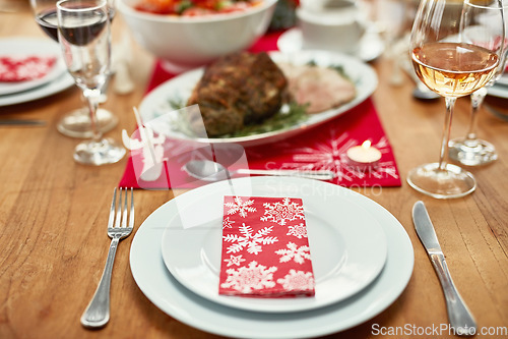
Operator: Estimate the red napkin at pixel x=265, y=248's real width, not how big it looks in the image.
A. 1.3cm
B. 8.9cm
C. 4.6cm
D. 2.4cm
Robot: B.
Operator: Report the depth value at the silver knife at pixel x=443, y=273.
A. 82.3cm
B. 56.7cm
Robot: A.
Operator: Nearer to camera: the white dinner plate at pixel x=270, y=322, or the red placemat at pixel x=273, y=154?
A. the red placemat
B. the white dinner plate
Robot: B.
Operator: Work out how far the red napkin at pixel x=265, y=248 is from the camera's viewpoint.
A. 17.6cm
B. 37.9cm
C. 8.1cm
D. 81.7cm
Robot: D.
